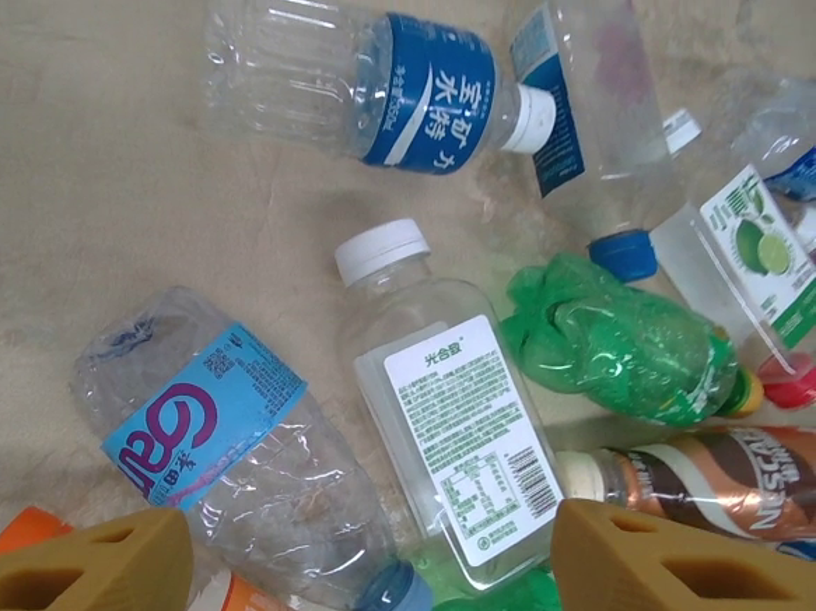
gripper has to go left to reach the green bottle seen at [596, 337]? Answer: Nope.
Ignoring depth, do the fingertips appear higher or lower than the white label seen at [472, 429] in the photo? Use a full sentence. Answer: The fingertips are lower in the photo.
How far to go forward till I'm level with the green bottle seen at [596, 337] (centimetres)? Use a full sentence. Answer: For the fingertips to be even with the green bottle seen at [596, 337], the arm must advance 13.7 centimeters.
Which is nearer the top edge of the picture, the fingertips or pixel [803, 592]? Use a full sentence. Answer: The fingertips are closer to the top edge than pixel [803, 592].
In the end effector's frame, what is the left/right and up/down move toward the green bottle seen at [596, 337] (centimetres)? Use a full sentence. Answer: To center the green bottle seen at [596, 337] on the tool axis, the gripper moves 9.8 centimeters right and 3.3 centimeters down.
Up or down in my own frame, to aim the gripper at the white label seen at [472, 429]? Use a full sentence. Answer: For pointing at the white label seen at [472, 429], the required vertical shift in the gripper's own frame is down.
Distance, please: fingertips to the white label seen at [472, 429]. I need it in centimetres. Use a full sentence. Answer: The distance separating the white label seen at [472, 429] from the fingertips is 14.2 centimeters.
